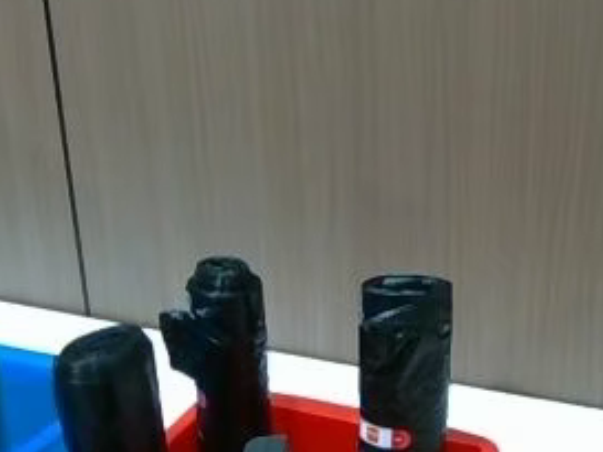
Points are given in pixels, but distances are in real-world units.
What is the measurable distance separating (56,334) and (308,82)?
31.6 centimetres

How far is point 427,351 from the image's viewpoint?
0.420 meters

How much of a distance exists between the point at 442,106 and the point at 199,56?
0.189 meters

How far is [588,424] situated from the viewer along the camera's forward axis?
59.3cm

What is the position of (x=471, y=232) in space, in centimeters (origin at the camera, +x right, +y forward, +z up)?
(12.0, 60.5, -0.5)

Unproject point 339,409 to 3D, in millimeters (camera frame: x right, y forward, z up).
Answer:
(23, 501, -103)

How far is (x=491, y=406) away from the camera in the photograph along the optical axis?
0.625 metres

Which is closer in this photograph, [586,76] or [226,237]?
[586,76]

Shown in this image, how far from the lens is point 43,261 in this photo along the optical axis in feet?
2.599

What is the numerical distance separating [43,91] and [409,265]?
12.84 inches

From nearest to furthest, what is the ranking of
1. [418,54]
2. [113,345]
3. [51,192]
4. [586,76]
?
[113,345]
[586,76]
[418,54]
[51,192]

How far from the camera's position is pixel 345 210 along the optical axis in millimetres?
644

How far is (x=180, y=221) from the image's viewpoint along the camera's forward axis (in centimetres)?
71.4

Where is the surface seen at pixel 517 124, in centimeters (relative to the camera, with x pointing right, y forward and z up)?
(14.3, 56.2, 6.7)

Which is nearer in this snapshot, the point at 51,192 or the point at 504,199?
the point at 504,199

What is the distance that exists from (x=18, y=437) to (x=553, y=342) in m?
0.356

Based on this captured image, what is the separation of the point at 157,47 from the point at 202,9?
0.049m

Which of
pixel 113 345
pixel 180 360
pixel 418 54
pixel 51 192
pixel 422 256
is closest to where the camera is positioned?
pixel 113 345

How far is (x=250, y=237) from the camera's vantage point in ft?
2.265

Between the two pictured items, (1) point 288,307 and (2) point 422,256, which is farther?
(1) point 288,307

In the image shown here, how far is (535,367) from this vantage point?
2.037ft

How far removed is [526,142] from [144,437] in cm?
31.2

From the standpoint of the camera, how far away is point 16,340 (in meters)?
0.761
